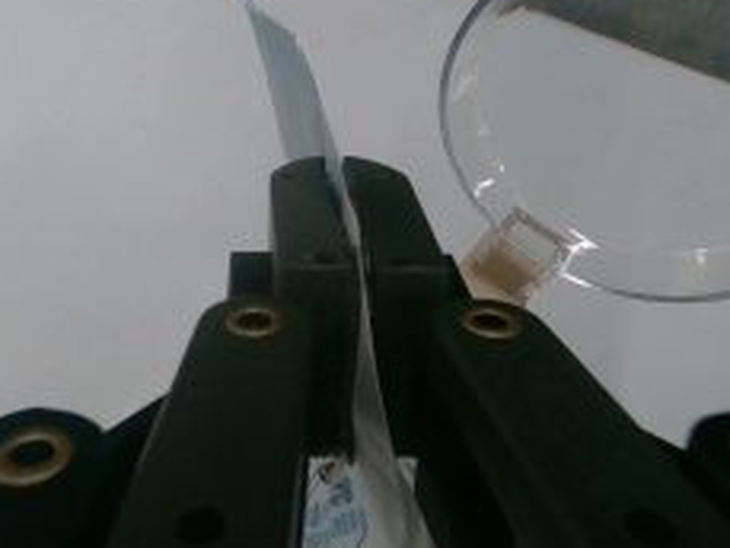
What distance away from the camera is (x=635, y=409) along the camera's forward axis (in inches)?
11.10

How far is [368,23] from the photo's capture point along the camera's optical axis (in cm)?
33.6

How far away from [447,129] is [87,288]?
6.29 inches

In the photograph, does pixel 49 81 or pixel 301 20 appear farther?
pixel 301 20

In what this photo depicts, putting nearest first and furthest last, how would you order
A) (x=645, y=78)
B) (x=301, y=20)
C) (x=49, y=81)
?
(x=49, y=81) → (x=301, y=20) → (x=645, y=78)

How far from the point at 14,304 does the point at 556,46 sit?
0.28 meters

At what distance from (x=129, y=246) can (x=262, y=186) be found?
0.06 metres

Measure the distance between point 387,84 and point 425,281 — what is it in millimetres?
247

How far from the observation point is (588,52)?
0.35 meters

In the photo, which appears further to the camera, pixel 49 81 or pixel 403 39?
pixel 403 39

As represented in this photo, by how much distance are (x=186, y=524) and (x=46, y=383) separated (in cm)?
20.6

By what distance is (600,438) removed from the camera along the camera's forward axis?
0.07 m

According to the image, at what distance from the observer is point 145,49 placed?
301 mm

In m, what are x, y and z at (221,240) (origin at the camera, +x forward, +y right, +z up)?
(0.271, -0.058, 0.013)

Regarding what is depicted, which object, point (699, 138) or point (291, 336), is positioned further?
point (699, 138)

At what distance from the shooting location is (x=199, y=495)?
5.6cm

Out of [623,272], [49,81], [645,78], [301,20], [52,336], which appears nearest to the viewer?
[623,272]

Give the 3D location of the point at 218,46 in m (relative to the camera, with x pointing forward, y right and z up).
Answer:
(0.310, -0.068, 0.106)

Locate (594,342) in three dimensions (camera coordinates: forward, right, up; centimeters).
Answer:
(29.0, 9.0, -2.7)

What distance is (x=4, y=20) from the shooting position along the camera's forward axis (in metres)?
0.29

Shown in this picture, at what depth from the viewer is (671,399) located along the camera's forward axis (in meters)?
0.29

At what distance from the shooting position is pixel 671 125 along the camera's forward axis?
34.8 centimetres

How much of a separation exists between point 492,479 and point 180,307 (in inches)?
8.12
